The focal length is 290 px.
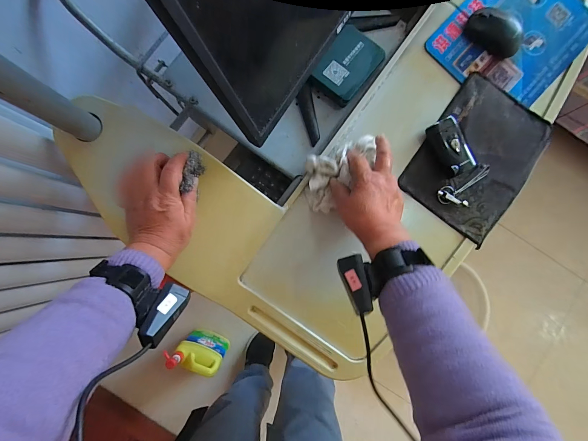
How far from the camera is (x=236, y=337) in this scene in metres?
1.076

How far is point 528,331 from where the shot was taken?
1113 mm

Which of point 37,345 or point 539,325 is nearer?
point 37,345

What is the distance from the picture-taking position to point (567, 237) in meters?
1.281

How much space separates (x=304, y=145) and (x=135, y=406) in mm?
1102

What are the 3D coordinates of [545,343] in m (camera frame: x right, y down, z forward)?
(0.996, 0.489, 1.113)

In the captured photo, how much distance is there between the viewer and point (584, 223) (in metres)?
1.229

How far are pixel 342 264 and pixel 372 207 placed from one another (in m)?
0.084

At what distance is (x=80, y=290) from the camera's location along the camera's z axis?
0.940 ft

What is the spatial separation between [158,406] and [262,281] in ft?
3.011

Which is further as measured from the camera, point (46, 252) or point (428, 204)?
point (46, 252)

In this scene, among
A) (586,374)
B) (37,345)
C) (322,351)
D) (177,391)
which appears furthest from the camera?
(586,374)

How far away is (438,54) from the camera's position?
0.487 m

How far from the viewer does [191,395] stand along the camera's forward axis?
102.2 centimetres

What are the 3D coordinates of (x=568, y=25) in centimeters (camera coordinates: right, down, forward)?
(47.1, -33.4, 49.1)

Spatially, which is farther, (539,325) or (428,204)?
(539,325)

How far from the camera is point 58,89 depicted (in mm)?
527

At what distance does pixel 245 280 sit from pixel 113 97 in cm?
47.7

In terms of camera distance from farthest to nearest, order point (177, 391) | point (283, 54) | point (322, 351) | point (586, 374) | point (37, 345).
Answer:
point (586, 374), point (177, 391), point (283, 54), point (322, 351), point (37, 345)

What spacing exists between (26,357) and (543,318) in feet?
5.042

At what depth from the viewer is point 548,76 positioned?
1.617ft

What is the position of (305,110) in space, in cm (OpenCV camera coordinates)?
(2.1, -19.0, 50.3)

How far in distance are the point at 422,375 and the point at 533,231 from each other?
143.8 cm
